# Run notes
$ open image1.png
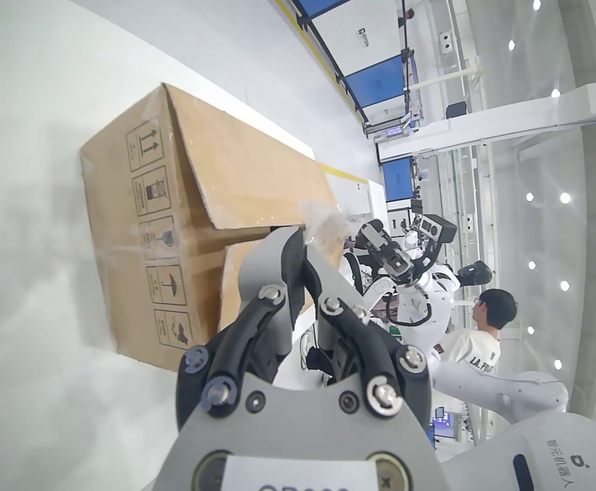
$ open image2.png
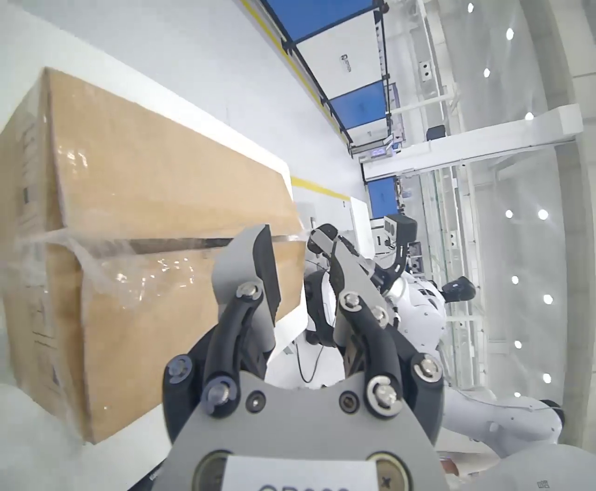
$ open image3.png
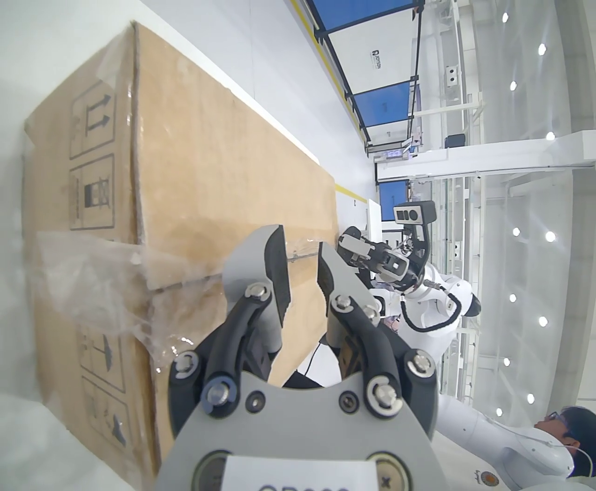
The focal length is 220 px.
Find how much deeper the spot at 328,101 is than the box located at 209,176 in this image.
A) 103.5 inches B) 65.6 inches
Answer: A
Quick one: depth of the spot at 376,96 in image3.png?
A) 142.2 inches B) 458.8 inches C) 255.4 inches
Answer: A
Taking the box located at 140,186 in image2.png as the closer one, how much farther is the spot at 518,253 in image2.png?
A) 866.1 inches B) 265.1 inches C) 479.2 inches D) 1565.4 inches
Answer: B
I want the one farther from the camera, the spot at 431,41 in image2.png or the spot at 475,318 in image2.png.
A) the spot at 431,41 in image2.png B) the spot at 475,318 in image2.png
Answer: B
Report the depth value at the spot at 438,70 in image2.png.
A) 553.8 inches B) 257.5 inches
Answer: B
